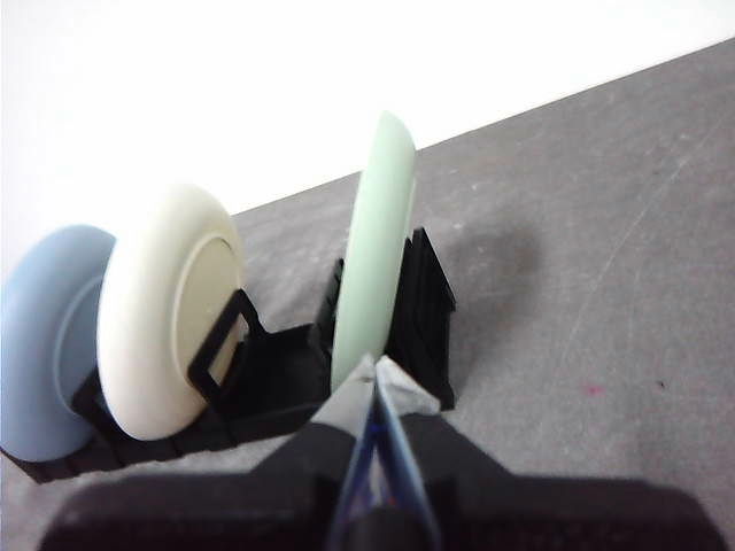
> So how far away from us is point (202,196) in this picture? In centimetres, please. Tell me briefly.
39.2 centimeters or so.
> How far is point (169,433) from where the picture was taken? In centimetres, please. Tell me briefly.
It's roughly 37.8 centimeters from the lens.
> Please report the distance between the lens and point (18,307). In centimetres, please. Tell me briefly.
About 35.8 centimeters.
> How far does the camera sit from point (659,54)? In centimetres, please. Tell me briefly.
Around 65.4 centimeters.
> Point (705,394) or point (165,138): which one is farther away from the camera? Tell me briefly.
point (165,138)
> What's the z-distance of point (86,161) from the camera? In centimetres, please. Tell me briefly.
About 88.7 centimeters.
